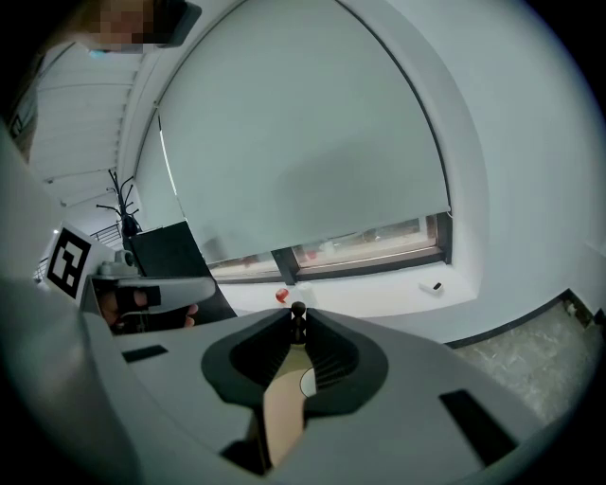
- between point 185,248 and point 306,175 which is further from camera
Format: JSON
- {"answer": "point 185,248"}
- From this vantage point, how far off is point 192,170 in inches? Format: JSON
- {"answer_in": 33.3}
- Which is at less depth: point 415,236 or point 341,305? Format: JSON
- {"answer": "point 341,305"}
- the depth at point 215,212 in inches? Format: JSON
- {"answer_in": 35.4}
